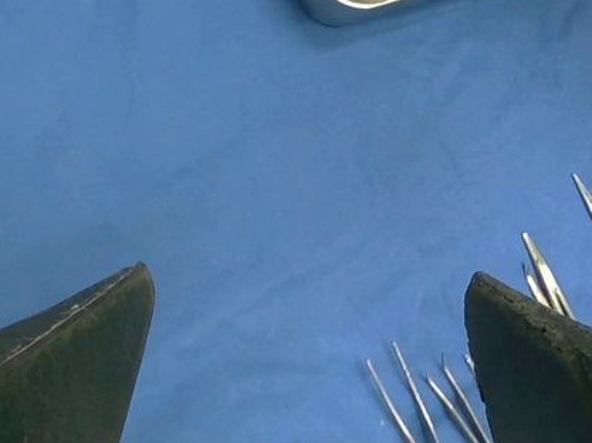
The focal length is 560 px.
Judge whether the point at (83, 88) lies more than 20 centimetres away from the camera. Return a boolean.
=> true
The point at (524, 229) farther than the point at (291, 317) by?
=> ~5.1 centimetres
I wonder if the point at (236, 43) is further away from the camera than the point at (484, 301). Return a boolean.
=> true
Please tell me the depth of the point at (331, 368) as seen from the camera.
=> ~31.4 centimetres
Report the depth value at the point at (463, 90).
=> ~35.6 centimetres
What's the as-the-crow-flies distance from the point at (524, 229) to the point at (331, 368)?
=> ~15.8 centimetres
